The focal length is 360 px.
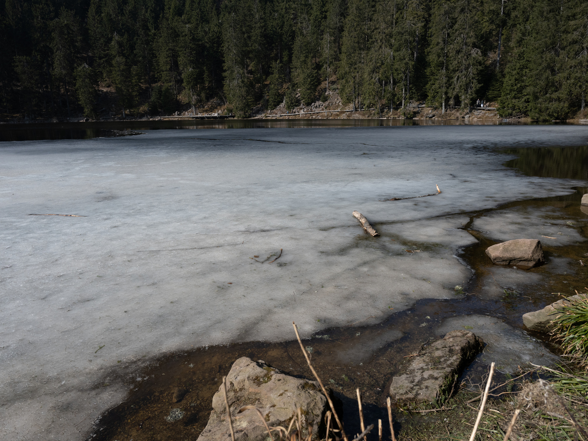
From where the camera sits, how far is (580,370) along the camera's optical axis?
7.31 ft

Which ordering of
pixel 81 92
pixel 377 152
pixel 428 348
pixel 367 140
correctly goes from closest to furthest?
pixel 428 348, pixel 377 152, pixel 367 140, pixel 81 92

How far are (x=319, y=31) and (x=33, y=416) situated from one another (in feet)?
276

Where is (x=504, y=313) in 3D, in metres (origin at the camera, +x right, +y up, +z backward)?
(1.72, -0.77, -2.98)

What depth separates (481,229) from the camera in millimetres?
5022

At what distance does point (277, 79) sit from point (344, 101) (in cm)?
1721

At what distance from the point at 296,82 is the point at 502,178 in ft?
217

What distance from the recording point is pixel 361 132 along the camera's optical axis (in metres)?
24.6

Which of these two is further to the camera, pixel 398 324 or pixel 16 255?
pixel 16 255

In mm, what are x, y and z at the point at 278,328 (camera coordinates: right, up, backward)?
(-120, -836, -2758)

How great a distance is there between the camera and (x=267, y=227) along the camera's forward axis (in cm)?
503

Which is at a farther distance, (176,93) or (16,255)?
(176,93)

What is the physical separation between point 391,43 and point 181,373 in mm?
56506

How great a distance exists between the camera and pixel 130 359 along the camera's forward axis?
241 cm

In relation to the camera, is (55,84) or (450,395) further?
(55,84)

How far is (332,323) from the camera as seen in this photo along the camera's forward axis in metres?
2.85

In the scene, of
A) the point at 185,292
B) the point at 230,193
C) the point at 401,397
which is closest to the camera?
the point at 401,397

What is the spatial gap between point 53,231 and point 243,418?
4465 millimetres

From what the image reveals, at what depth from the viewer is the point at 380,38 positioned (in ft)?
166

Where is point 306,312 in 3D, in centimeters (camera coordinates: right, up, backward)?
(10, -76, -299)

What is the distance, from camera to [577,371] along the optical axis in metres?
2.22

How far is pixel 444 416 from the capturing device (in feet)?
6.35

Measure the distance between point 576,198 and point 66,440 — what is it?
328 inches
